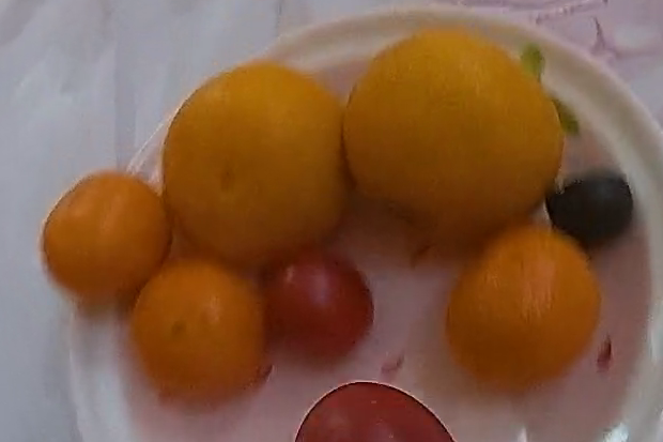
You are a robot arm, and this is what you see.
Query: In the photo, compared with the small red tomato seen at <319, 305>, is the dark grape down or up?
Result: up
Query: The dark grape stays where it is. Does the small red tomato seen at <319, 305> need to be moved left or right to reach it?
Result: right
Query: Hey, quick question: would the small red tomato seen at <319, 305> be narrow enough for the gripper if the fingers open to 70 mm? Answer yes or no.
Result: yes
